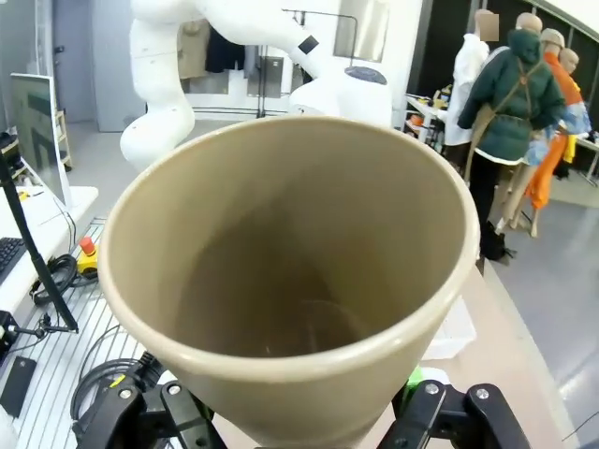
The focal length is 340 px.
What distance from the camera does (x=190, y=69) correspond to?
3312mm

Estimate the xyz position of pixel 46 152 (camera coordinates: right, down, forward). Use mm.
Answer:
(-676, -225, 709)

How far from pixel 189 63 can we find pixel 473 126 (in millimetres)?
2953

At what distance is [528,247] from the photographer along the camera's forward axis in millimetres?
2379

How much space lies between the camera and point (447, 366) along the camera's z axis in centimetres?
51.6

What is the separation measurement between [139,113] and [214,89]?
37.40 inches

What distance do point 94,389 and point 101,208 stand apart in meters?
2.13

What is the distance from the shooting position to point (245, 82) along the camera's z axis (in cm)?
363.8

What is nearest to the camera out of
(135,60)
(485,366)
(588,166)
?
(485,366)

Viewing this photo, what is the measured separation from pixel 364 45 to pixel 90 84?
3.45 metres

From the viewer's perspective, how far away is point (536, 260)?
224.5 centimetres

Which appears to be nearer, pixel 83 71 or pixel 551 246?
pixel 551 246

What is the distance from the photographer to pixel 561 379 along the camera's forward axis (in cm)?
137.7

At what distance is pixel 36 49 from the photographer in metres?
2.02

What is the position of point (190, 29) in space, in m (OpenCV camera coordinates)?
(-1.177, -2.230, 3.048)

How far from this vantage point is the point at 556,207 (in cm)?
310.7

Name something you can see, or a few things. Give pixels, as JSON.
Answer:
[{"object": "cup", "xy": [282, 282]}]

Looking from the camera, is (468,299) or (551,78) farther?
(551,78)
